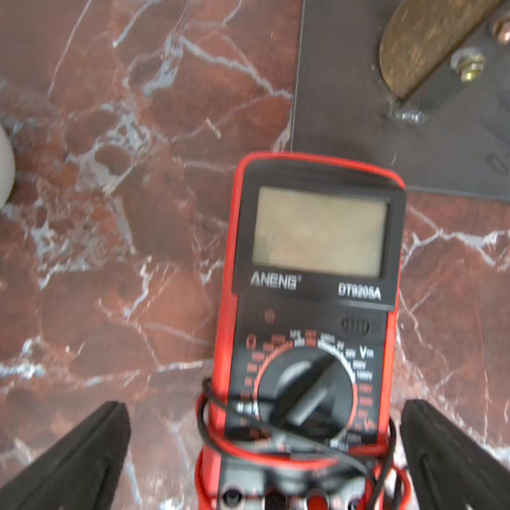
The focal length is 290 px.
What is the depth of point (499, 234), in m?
0.174
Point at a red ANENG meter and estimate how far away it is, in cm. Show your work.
Position in the image: (298, 432)
Edges: (217, 330), (395, 337)
Apparent size = sqrt((395 - 217)^2 + (337 - 330)^2) = 178 px
Physical size ≈ 8.3 cm
Depth = focal length * physical size / apparent size = 290 * 8.3 / 178 = 13.5 cm
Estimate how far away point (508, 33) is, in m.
0.106
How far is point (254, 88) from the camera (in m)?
0.167
